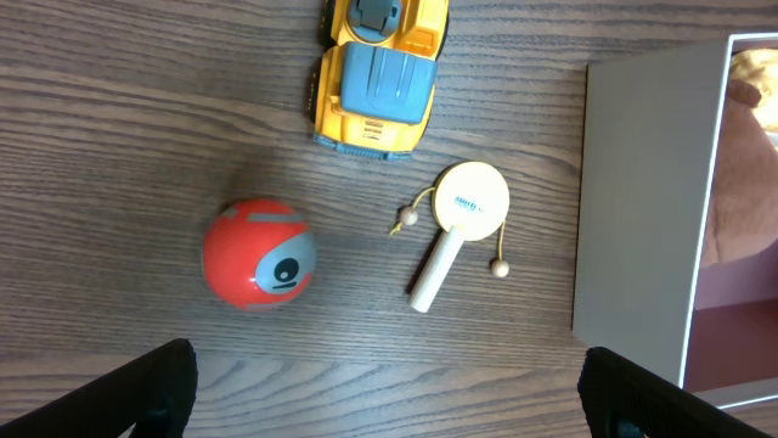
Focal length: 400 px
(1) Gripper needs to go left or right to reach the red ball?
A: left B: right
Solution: A: left
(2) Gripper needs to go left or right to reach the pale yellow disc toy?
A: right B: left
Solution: A: right
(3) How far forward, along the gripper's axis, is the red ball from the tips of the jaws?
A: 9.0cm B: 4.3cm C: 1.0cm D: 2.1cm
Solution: A: 9.0cm
